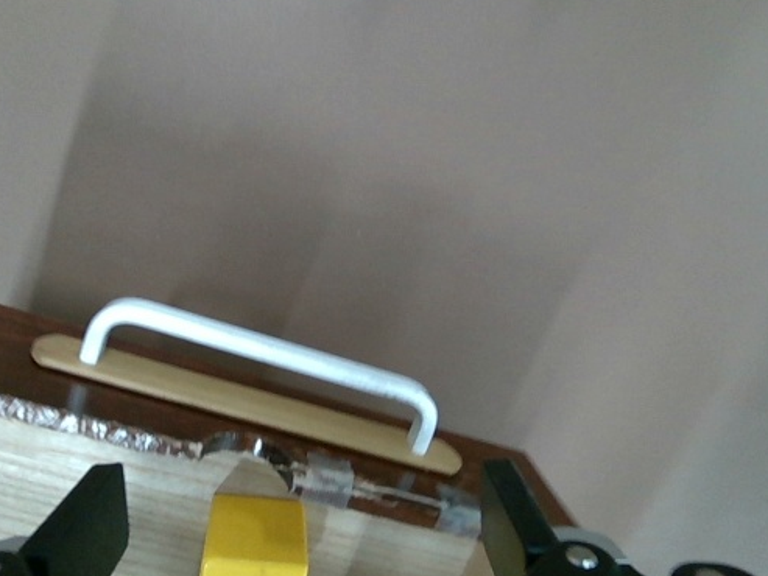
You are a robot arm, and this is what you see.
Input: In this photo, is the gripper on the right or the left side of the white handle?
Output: Right.
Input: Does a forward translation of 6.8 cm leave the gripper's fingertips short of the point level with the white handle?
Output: Yes.
